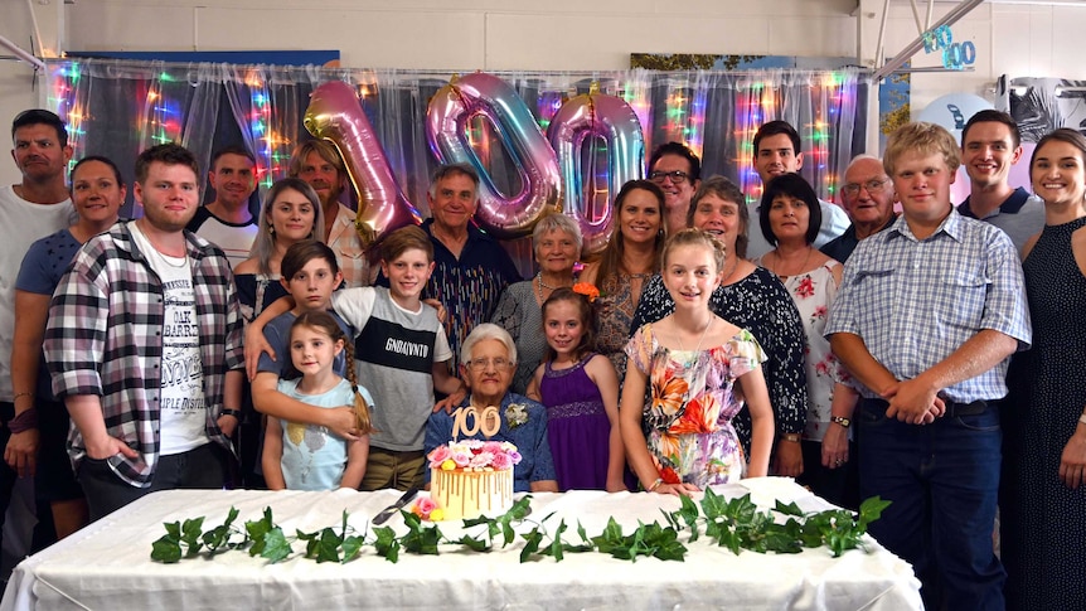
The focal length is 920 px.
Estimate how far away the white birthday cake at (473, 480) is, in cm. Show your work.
Edges: (426, 457), (521, 457)
True size ≈ 22.2 cm
Apparent size = 521 − 426 = 95 px
Distance from the camera = focal length × true size / apparent size = 920 × 22.2 / 95 = 215.0 cm
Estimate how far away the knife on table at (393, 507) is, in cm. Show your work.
Edges: (373, 524), (419, 488)
True size ≈ 14.1 cm
Apparent size = √((419 − 373)² + (524 − 488)²) = 58 px
Distance from the camera = focal length × true size / apparent size = 920 × 14.1 / 58 = 223.7 cm
